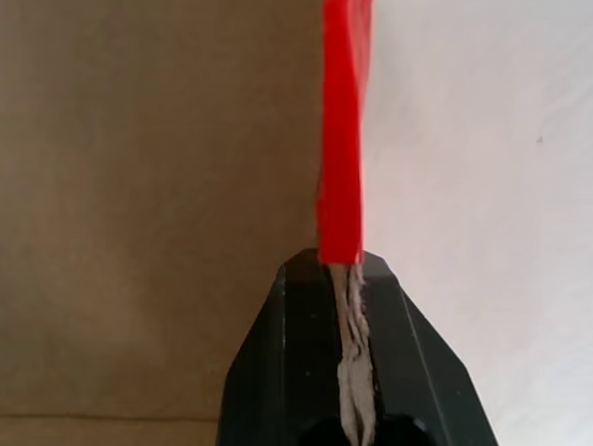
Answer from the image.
> Can you tell if point (242, 385) is closer to the camera than point (39, 248)?
Yes
> Range to point (329, 360)?
0.063m
> What depth does the camera see point (225, 413) at?
0.063m
> i need the depth for point (25, 313)
0.138m
